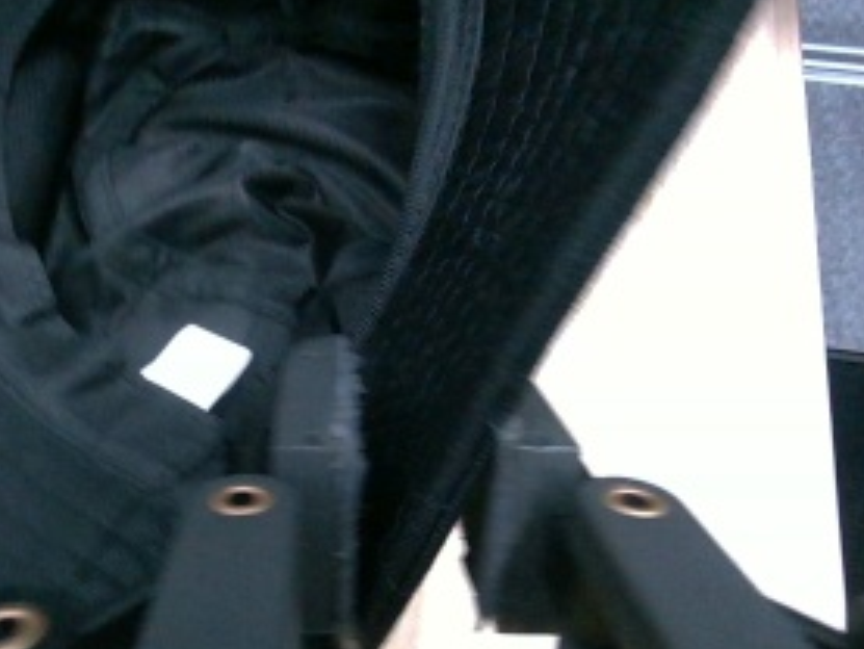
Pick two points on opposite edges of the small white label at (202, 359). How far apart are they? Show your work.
Real size: about 2.3 cm
Edge pixels: (176, 393), (220, 337)
Size in pixels = sqrt((220 - 176)^2 + (393 - 337)^2) = 71 px
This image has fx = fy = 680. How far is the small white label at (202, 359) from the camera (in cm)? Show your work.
Distance = focal length * real size / size in pixels = 680 * 2.3 / 71 = 22.0 cm
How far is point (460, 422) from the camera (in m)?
0.081
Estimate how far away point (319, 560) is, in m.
0.080
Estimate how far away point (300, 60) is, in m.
0.263
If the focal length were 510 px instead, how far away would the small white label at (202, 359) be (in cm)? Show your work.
Distance = focal length * real size / size in pixels = 510 * 2.3 / 71 = 16.5 cm
